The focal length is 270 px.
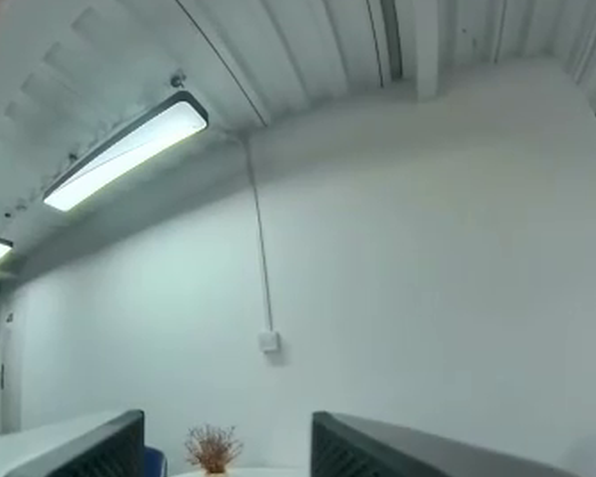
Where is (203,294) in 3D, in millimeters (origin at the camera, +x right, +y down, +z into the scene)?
(-515, 309, 1396)

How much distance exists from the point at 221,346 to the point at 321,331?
519mm

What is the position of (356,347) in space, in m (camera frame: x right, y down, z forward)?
(0.265, 0.454, 1.110)

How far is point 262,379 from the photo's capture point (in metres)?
1.153

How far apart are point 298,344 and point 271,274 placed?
364mm

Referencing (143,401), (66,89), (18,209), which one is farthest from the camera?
(18,209)

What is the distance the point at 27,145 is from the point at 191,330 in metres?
1.642

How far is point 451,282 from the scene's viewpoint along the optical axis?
3.631 ft

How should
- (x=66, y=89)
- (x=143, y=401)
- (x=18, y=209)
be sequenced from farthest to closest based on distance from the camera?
(x=18, y=209) > (x=143, y=401) > (x=66, y=89)

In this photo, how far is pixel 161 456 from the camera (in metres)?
0.912

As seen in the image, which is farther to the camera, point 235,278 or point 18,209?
point 18,209

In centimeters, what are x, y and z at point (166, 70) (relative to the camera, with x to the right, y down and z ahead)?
(-59.9, -87.5, 115.0)

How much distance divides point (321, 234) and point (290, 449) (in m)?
1.016

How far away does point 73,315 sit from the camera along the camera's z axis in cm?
168.8

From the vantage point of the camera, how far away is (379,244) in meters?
1.239

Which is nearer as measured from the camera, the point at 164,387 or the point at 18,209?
the point at 164,387

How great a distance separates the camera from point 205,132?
1615 millimetres

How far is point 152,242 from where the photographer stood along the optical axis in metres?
1.649

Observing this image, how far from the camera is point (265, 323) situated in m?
1.247

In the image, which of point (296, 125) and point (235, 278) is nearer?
point (235, 278)

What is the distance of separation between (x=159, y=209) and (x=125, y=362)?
111.3cm

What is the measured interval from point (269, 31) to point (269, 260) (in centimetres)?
111.1

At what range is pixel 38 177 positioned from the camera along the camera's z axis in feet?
4.633
